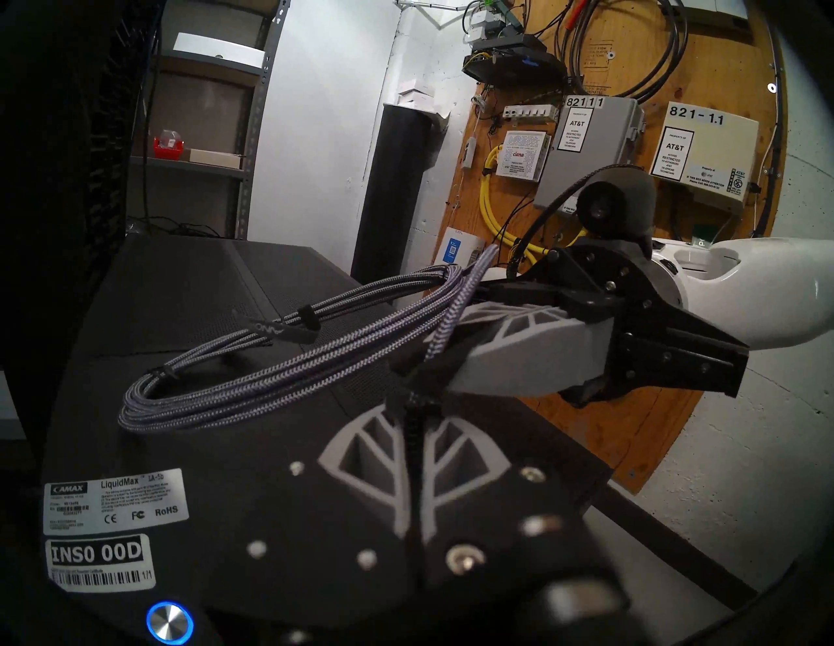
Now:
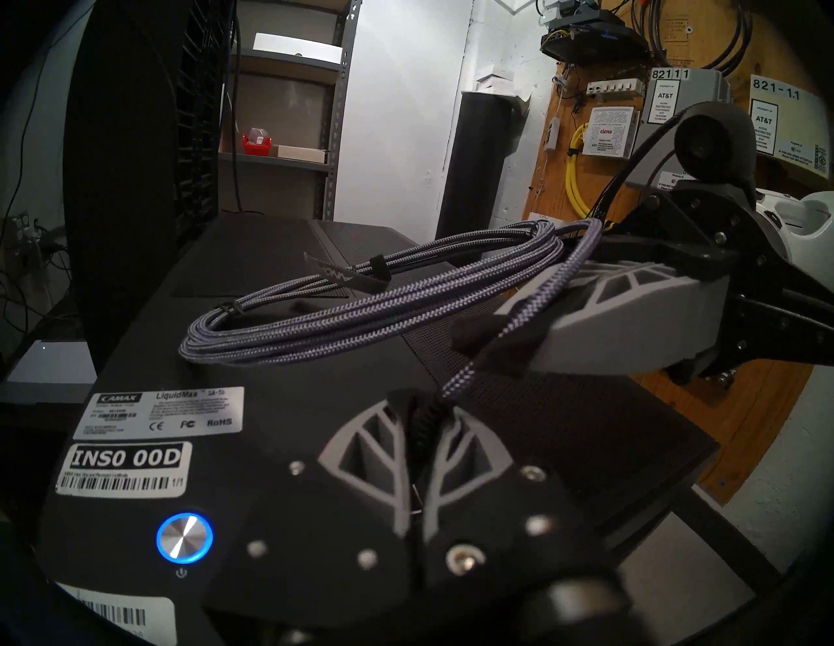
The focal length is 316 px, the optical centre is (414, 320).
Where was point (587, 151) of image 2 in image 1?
[500, 172]
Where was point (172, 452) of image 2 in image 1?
[133, 546]
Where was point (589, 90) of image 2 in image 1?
[505, 113]
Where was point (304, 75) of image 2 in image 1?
[223, 76]
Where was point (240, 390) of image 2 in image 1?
[178, 472]
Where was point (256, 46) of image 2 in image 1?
[176, 46]
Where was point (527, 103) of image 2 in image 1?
[446, 120]
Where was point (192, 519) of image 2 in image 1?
[170, 607]
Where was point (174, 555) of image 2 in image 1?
[167, 639]
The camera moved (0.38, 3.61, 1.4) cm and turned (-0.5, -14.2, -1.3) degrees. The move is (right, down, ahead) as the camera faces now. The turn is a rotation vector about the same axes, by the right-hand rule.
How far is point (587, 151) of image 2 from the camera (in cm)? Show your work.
In image 1: (500, 172)
Lens distortion: too large to triangulate
Depth by eye ≈ 106.6 cm
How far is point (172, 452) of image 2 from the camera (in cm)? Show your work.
In image 1: (133, 546)
Lens distortion: too large to triangulate
Depth by eye ≈ 10.4 cm
